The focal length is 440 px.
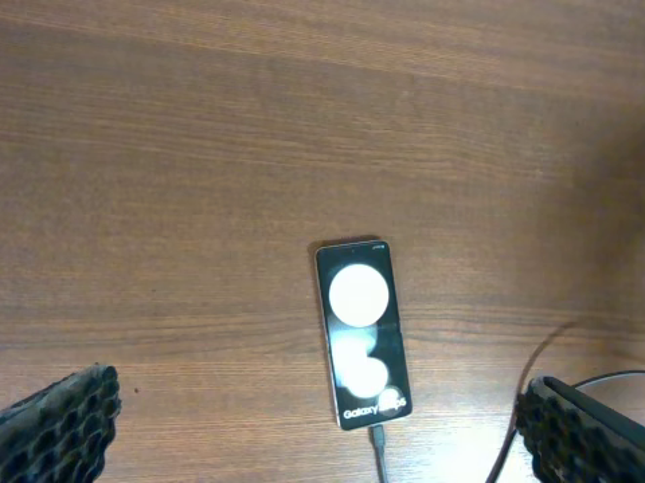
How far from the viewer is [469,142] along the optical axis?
449 mm

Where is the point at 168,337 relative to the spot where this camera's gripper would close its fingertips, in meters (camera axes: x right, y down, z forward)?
(-0.129, 0.047, 0.272)

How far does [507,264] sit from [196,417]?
32.9 cm

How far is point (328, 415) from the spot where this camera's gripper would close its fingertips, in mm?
318

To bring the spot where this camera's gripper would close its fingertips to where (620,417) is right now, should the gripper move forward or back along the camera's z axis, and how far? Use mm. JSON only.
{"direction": "back", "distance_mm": 23}

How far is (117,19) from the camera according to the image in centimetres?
38.4

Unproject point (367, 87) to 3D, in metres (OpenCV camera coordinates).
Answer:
(0.044, -0.152, 0.430)

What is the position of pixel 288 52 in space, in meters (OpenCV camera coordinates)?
(-0.033, -0.180, 0.415)

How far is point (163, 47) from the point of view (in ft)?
1.28

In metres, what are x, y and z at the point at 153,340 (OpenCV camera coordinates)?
(-0.140, 0.082, 0.364)

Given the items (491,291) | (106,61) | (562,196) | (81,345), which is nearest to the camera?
(81,345)

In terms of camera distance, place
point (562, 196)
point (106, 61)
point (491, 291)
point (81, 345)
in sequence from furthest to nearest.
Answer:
1. point (562, 196)
2. point (491, 291)
3. point (106, 61)
4. point (81, 345)

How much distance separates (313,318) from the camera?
39.5cm

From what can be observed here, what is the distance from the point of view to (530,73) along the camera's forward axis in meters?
0.47

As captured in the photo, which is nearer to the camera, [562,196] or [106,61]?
[106,61]

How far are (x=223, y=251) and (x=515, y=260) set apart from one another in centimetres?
29.2

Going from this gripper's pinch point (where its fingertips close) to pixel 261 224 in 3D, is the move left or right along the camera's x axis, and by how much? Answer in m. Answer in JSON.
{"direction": "left", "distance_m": 0.055}

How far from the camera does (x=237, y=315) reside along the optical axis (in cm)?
38.1

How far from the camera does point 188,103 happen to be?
39.0 centimetres

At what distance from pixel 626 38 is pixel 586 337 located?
0.36 m

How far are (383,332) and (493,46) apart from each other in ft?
1.08

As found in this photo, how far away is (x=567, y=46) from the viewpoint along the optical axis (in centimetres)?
49.0

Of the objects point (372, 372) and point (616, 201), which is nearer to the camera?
point (372, 372)

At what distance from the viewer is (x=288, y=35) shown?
0.42 metres

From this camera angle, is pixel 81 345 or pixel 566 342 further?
pixel 566 342

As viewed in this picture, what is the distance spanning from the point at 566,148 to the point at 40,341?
1.773ft

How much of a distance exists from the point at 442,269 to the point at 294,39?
0.26m
